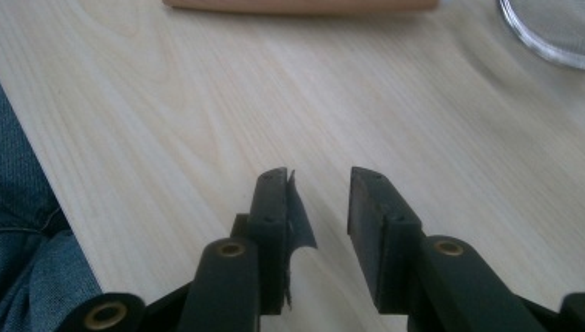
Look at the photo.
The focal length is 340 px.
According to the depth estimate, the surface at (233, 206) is 0.14 metres from the camera.
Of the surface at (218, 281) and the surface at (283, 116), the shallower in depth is the surface at (218, 281).
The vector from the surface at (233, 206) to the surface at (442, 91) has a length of 0.10 metres.
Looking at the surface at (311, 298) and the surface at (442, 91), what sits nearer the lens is the surface at (311, 298).
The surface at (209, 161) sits 0.14 metres from the camera.
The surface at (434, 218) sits 0.14 metres from the camera.
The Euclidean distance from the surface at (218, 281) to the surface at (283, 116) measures 0.10 metres.
